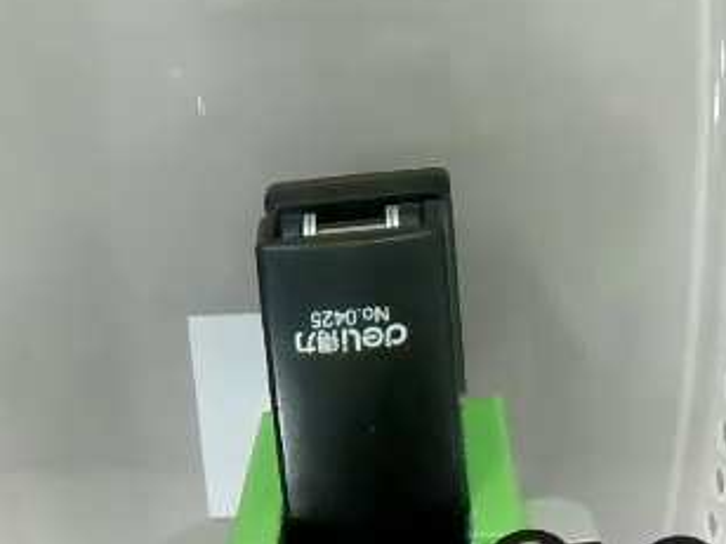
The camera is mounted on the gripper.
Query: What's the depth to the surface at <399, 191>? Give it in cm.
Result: 12.8 cm
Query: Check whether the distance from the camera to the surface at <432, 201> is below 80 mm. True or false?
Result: false
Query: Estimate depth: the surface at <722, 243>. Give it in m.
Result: 0.171 m
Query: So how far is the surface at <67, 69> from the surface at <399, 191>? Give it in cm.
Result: 7.5 cm
